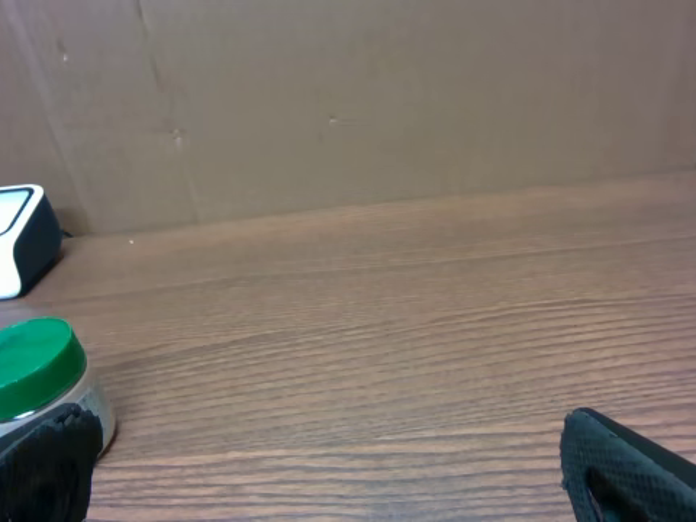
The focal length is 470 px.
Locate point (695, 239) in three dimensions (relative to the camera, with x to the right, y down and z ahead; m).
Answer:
(0.344, -0.021, 0.468)

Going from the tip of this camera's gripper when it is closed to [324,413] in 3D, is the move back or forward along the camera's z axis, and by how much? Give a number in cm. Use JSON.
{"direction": "forward", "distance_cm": 22.4}

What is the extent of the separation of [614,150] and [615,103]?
0.06 metres

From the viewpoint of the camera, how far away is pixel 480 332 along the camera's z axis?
0.38 metres

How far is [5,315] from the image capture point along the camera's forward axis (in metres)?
0.47

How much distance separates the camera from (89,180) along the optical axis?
0.59 metres

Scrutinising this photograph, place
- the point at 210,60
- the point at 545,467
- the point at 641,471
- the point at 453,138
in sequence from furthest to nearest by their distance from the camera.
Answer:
the point at 453,138
the point at 210,60
the point at 545,467
the point at 641,471

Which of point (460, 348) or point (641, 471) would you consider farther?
point (460, 348)

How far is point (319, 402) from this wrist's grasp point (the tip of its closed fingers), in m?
0.24

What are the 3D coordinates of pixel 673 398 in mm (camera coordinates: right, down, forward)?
(208, 88, 303)

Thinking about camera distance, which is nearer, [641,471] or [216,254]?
[641,471]

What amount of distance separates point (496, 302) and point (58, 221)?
0.51 m

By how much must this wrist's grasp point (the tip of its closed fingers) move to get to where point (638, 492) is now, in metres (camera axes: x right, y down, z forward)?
(0.048, 0.002, -0.021)

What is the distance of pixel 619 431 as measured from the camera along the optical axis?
81 millimetres

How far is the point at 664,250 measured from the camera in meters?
0.46

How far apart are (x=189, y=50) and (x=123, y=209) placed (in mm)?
226

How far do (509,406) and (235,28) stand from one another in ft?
1.55

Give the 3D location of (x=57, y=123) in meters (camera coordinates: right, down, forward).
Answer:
(-0.353, -0.166, 0.558)

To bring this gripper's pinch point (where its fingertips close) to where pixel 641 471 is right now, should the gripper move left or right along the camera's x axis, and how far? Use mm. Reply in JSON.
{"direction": "right", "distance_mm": 47}

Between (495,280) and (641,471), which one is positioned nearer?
(641,471)

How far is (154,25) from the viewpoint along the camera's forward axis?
1.675 feet

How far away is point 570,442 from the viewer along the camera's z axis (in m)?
0.09

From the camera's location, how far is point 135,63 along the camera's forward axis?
528 mm

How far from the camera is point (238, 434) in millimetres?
311

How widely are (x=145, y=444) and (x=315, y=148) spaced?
0.40m

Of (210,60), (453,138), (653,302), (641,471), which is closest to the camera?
(641,471)

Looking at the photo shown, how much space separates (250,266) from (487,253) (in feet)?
0.82
